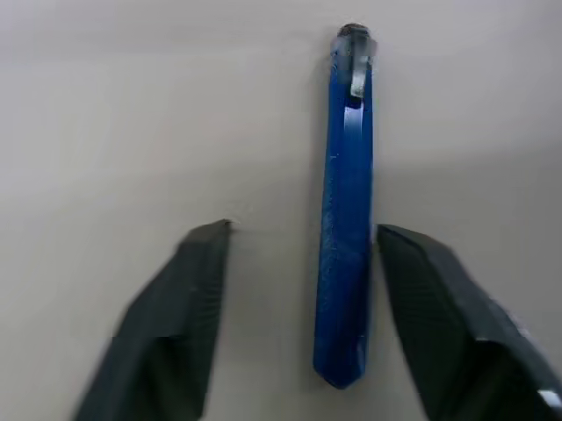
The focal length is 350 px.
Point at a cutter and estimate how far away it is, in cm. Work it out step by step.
Pixel: (344, 219)
Endpoints: (338, 388), (358, 24)
Apparent size = √((358 - 338)² + (388 - 24)²) = 365 px
Actual size ≈ 10.7 cm
Distance from the camera = focal length · actual size / apparent size = 350 · 10.7 / 365 = 10.3 cm
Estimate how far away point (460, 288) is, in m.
0.066
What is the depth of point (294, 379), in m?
0.089
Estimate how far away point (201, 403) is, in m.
0.071
